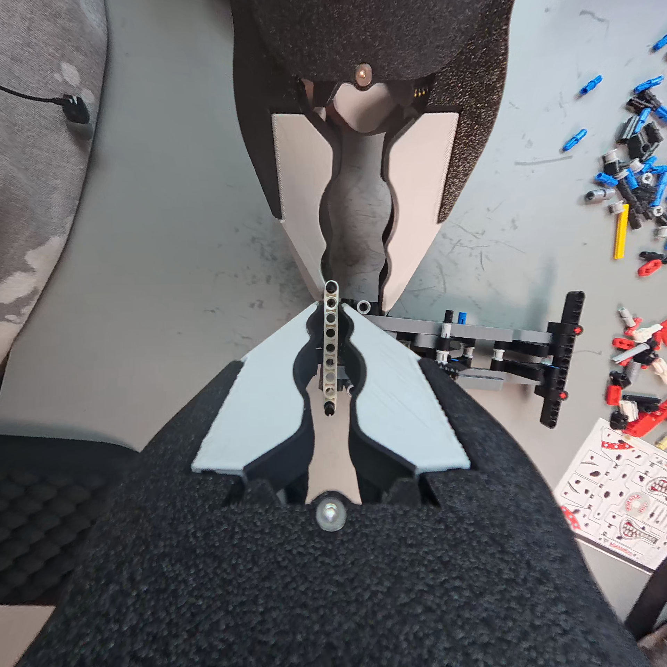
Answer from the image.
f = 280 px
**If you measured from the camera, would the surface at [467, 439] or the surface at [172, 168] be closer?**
The surface at [467, 439]

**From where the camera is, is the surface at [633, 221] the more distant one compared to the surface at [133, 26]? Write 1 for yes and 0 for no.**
1

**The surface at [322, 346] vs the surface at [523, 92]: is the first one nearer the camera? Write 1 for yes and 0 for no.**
1

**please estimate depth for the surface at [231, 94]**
18.9 cm

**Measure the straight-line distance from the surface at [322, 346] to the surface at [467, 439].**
9.0 cm

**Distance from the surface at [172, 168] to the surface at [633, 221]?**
34.2 cm

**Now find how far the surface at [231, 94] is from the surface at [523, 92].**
20.5 cm

